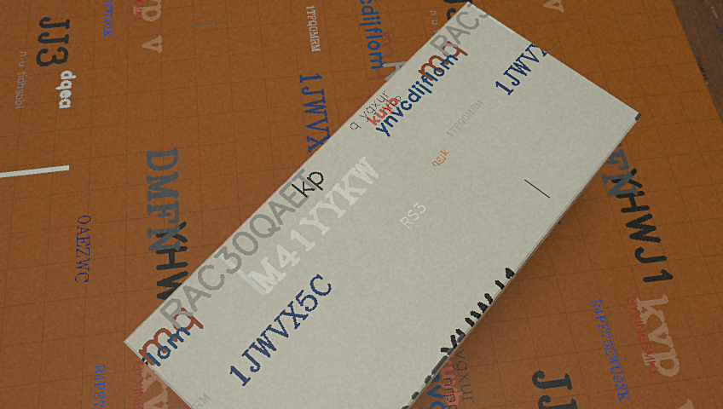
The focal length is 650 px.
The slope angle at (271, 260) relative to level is 0 deg.
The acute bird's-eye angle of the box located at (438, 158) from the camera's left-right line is 49 deg.
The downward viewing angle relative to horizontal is 66 deg.
